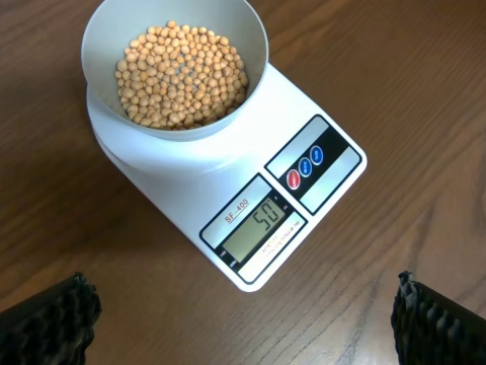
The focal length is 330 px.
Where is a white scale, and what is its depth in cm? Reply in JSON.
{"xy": [247, 184], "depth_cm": 25.7}
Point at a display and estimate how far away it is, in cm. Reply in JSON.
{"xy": [264, 218], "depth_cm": 25.5}
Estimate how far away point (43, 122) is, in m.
0.28
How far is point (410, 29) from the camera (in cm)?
33.7
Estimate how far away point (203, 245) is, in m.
0.24
